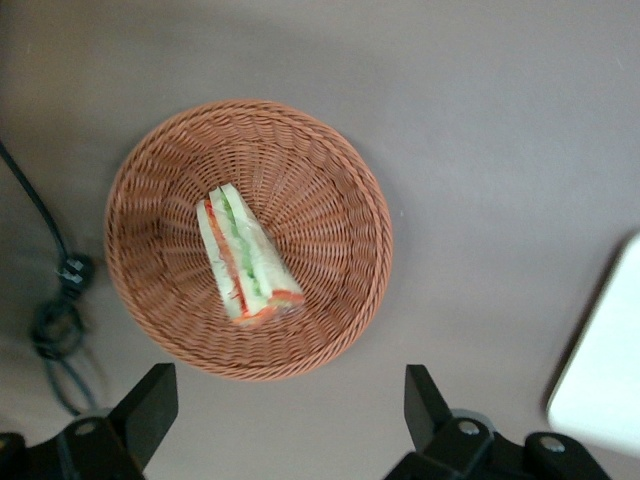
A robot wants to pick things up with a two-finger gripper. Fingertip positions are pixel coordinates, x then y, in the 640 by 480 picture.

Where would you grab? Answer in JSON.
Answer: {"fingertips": [[202, 289], [286, 257]]}

